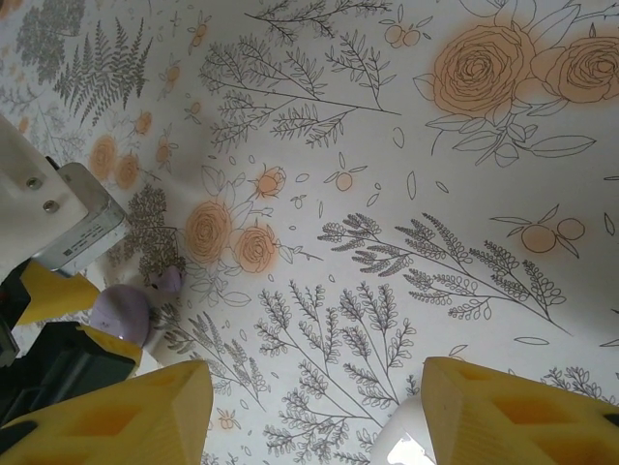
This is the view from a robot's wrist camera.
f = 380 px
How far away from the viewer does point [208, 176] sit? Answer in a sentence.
In this image, the depth of point [208, 176] is roughly 0.244 m.
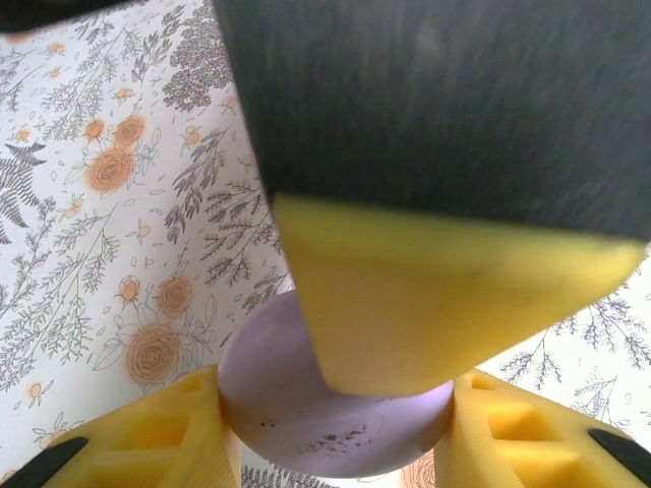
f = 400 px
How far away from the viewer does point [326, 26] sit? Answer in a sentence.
In this image, the depth of point [326, 26] is roughly 0.031 m.
